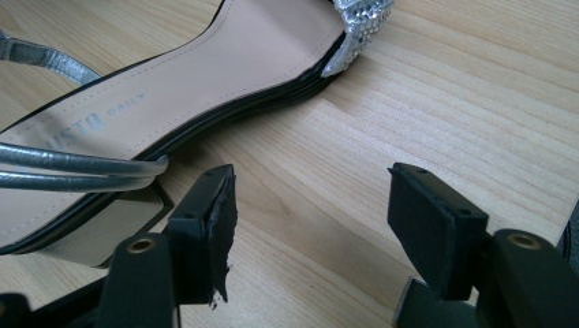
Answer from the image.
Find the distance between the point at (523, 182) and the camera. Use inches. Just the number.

5.1

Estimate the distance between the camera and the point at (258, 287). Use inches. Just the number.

5.2

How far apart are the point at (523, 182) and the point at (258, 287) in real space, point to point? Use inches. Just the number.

5.0

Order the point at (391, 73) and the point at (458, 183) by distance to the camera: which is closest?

point at (458, 183)

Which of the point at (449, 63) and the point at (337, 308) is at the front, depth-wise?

point at (337, 308)

